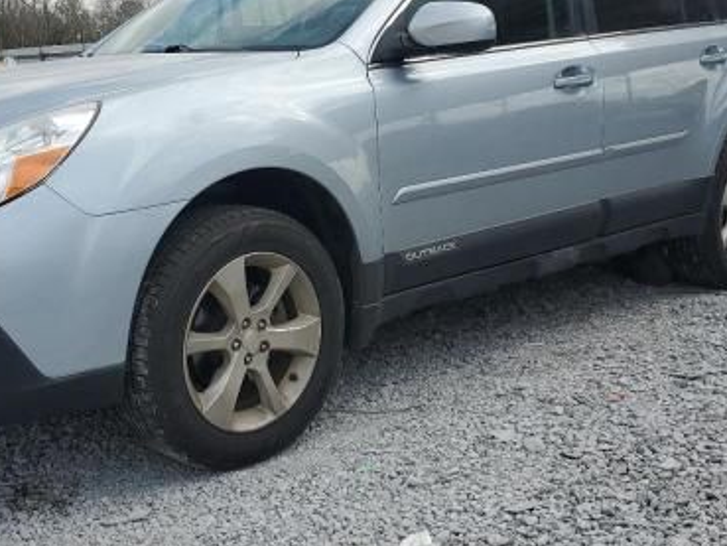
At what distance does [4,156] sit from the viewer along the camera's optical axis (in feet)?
7.68

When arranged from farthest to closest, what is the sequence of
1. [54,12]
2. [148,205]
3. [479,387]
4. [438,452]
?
[54,12] → [479,387] → [438,452] → [148,205]

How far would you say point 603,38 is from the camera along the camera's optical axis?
393cm

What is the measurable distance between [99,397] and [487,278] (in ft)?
4.99

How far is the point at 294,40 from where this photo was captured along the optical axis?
313cm

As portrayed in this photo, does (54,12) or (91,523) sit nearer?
(91,523)

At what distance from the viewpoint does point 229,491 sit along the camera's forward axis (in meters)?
2.71

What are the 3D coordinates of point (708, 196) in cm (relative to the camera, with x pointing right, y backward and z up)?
(153, -449, 35)

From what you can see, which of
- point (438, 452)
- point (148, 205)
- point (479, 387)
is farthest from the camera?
point (479, 387)

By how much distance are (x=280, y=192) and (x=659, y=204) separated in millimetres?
1960

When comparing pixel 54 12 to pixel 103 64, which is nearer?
pixel 103 64

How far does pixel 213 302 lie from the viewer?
9.02 ft

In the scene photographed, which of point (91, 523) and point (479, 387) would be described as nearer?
point (91, 523)

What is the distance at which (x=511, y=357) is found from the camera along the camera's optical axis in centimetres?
382

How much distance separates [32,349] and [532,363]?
2.00 metres

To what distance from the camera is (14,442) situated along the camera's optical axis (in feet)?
9.97

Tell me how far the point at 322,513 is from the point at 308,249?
0.74 metres

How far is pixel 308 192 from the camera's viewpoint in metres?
2.94

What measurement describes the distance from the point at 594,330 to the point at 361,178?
1598mm

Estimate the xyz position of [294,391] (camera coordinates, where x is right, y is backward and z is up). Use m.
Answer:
(-0.21, -2.91, -0.35)

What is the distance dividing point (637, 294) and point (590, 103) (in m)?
1.26

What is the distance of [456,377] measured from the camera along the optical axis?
11.9 ft

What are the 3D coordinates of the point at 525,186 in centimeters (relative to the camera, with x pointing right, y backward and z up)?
(58, -355, 31)
